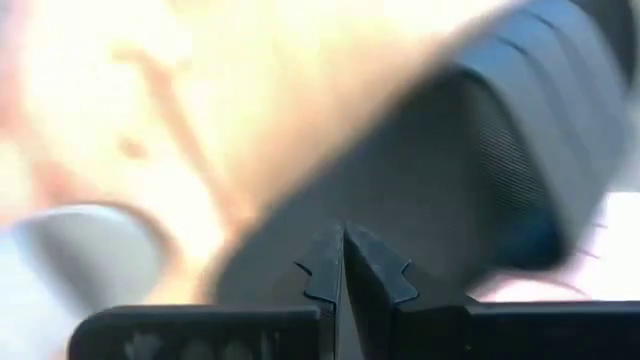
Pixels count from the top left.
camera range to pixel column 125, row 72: 10.7 inches
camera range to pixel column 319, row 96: 12.1 inches
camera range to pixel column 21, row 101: 10.1 inches
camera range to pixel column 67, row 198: 10.3 inches
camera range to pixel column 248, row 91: 11.6 inches
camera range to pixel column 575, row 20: 6.7 inches
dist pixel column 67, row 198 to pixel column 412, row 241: 10.6 inches
